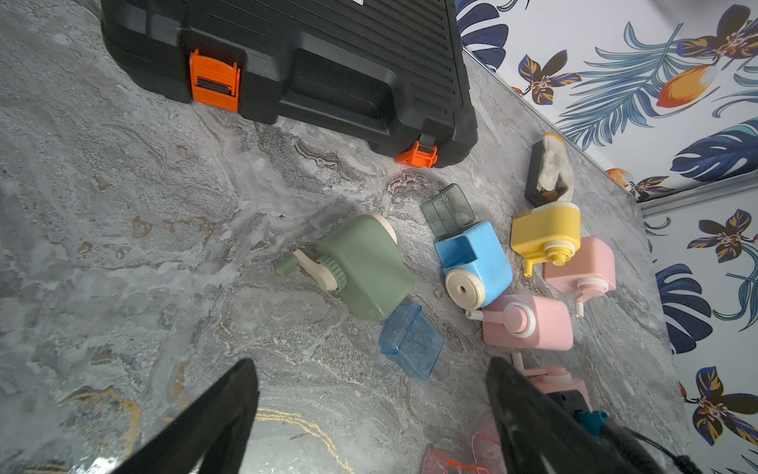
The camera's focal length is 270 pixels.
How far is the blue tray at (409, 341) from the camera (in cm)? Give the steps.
True size ≈ 5.2 cm
Edge pixels: (395, 363), (430, 321)
Size in the image = √((430 − 395)² + (363 − 321)²) = 55 px
Depth = focal length × true size / size in the image = 270 × 5.2 / 55 = 25.5 cm
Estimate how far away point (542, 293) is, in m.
0.42
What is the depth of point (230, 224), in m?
0.24
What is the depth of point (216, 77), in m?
0.22
